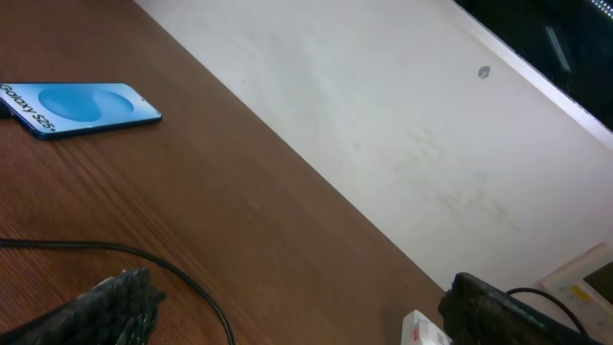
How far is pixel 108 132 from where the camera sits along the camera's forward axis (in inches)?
13.74

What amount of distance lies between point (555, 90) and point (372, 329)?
1.534ft

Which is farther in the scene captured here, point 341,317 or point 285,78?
point 285,78

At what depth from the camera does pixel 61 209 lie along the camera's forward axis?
25.1cm

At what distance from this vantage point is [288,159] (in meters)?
0.610

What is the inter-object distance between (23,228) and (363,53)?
0.537m

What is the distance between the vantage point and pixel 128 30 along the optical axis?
0.578m

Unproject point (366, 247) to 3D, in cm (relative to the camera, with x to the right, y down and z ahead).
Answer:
(11.0, 13.5, 55.0)

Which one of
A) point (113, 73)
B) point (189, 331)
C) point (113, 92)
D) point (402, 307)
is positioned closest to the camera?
point (189, 331)

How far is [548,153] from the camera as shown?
51.5 cm

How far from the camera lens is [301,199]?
52.3 centimetres

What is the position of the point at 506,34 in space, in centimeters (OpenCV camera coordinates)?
(33.4, -22.6, 50.9)

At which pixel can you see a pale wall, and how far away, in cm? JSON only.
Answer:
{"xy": [402, 125], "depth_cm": 57.9}

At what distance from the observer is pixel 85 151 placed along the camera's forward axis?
1.011 feet

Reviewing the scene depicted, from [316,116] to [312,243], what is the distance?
28.1 cm

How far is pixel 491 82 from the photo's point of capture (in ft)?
1.697

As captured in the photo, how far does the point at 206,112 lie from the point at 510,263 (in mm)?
621

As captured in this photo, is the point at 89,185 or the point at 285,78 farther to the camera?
the point at 285,78
